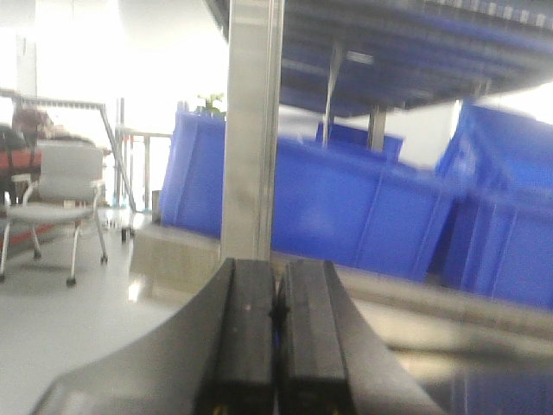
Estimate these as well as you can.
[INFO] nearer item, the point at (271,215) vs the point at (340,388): the point at (340,388)
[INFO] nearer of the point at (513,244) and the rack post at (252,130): the rack post at (252,130)
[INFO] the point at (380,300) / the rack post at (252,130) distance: 30.3 cm
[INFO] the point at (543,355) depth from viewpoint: 57.5 cm
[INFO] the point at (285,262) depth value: 58.7 cm
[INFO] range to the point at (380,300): 60.9 cm
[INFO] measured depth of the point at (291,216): 65.8 cm
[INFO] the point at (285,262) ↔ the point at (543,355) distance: 36.8 cm
